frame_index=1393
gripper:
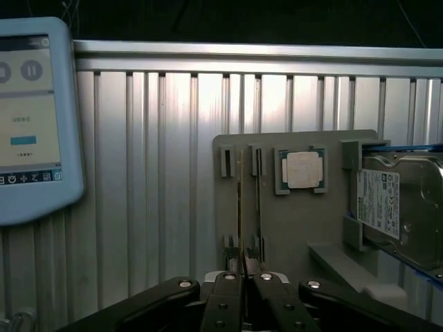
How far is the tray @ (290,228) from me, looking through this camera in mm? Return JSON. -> {"value_mm": 342}
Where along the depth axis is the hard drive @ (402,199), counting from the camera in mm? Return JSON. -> {"value_mm": 240}
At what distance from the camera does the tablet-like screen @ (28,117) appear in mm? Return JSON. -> {"value_mm": 303}
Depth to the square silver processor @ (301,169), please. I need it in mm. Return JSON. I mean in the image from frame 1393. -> {"value_mm": 325}
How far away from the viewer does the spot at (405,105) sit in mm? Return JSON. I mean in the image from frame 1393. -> {"value_mm": 346}
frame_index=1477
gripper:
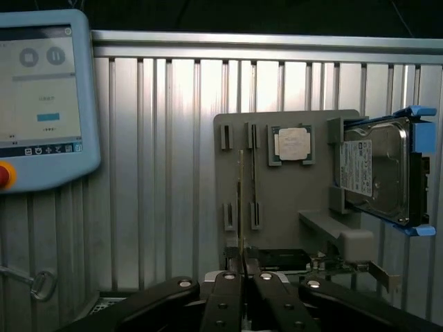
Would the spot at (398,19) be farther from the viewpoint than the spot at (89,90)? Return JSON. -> {"value": true}
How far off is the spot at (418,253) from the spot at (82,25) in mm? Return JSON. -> {"value_mm": 571}
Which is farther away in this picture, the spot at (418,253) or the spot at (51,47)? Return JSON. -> {"value": "spot at (418,253)"}
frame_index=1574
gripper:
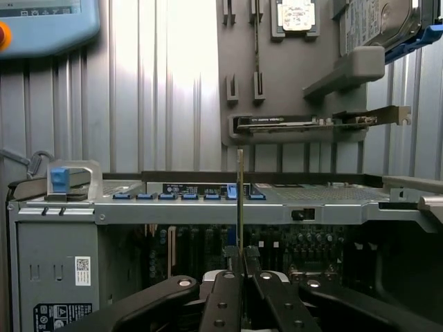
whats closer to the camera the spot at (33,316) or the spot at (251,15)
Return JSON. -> {"value": "spot at (33,316)"}
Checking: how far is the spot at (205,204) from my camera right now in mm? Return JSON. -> {"value_mm": 224}
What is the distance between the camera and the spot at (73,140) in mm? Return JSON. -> {"value_mm": 380}
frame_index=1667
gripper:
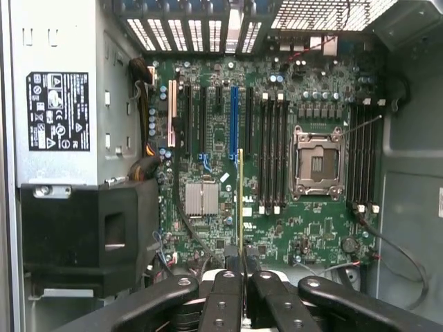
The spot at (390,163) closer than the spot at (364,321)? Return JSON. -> {"value": false}
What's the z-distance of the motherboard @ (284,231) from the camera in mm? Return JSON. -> {"value_mm": 382}
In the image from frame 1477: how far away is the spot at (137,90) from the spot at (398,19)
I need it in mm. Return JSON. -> {"value_mm": 1367}
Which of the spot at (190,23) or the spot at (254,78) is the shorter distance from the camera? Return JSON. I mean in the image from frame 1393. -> {"value": "spot at (254,78)"}
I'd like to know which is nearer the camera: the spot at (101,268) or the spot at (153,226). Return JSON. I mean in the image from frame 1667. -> {"value": "spot at (101,268)"}
